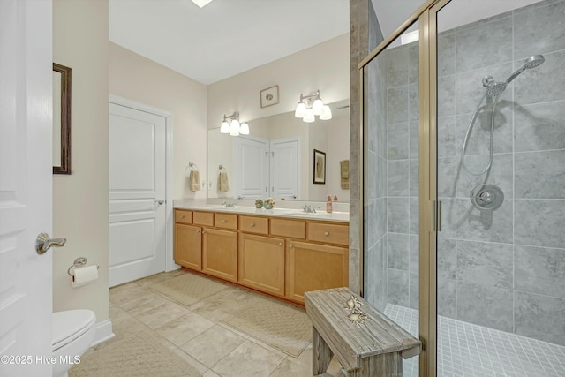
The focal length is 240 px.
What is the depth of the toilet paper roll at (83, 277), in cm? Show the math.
Opposite edges: (72, 278), (98, 272)
Physical size ≈ 17.2 cm
Size in the image = √((98 − 72)² + (278 − 272)²) = 27 px
Depth = focal length × physical size / size in the image = 240 × 17.2 / 27 = 152.9 cm
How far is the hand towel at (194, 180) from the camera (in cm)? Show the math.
Opposite edges: (194, 170), (195, 191)
Physical size ≈ 29.4 cm
Size in the image = √((195 − 194)² + (191 − 170)²) = 21 px
Depth = focal length × physical size / size in the image = 240 × 29.4 / 21 = 336.0 cm
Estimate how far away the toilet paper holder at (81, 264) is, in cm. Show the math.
Opposite edges: (67, 273), (98, 265)
Physical size ≈ 21.1 cm
Size in the image = √((98 − 67)² + (273 − 265)²) = 32 px
Depth = focal length × physical size / size in the image = 240 × 21.1 / 32 = 158.2 cm
